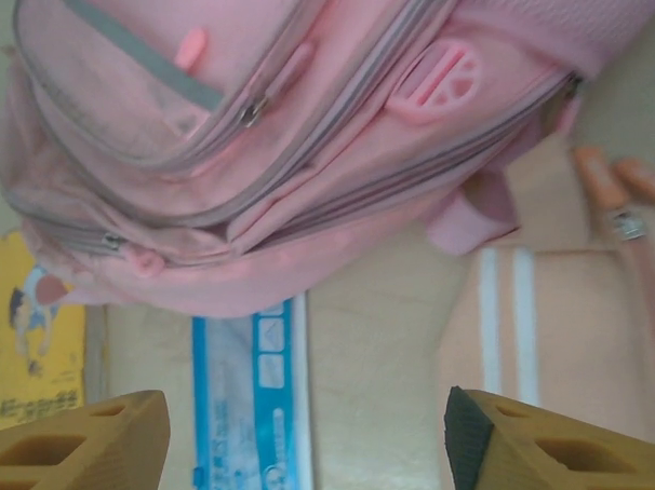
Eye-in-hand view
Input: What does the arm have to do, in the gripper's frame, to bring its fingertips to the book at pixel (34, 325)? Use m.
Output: It's 0.23 m left, 0.13 m down and 0.22 m forward.
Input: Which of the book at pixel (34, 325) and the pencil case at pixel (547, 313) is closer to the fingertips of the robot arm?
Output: The pencil case — that one's closer.
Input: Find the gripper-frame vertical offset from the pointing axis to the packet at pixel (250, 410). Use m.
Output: It's 0.12 m down.
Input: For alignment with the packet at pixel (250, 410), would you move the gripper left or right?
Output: I'm going with left.
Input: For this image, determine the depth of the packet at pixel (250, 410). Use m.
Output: I'd estimate 0.25 m.
